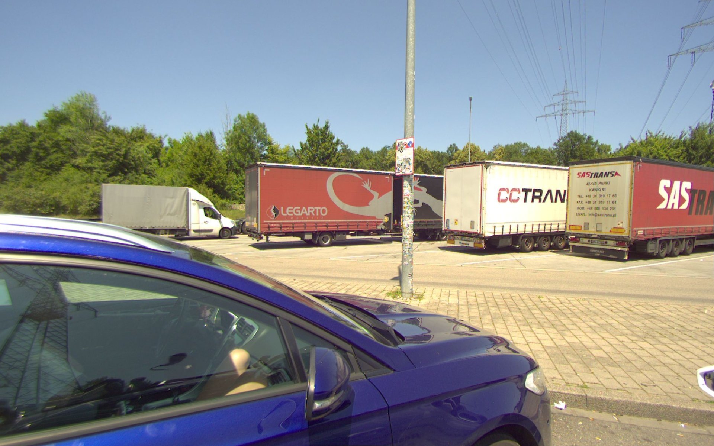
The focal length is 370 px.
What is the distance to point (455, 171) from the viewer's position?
16976 millimetres

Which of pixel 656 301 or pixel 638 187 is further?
pixel 638 187

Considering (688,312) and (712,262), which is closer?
(688,312)

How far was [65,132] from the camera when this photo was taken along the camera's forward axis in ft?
127

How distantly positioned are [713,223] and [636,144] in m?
26.7

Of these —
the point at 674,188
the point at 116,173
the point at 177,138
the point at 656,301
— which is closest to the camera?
the point at 656,301

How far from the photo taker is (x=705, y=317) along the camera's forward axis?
212 inches

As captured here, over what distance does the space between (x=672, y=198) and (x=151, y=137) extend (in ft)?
159

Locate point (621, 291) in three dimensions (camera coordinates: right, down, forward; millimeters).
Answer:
(5634, 1359, 7864)

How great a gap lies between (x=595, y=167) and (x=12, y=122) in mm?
54699

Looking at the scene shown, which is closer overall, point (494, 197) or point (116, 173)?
point (494, 197)

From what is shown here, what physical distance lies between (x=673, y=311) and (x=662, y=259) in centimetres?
1146

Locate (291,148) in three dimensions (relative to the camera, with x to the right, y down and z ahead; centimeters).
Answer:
(-845, -927, 4560)

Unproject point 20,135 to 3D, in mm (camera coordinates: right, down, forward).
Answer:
(-35025, -8972, 37800)

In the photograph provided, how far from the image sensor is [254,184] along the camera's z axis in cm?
1735

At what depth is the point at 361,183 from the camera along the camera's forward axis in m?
20.2

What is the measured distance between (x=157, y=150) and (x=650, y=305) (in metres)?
49.7

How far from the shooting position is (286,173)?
58.9ft

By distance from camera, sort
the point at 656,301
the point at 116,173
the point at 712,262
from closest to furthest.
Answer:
1. the point at 656,301
2. the point at 712,262
3. the point at 116,173

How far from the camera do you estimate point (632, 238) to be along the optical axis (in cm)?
1558

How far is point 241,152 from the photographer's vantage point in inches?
1595

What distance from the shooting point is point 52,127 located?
142 ft

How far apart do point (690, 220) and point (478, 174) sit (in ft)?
35.6
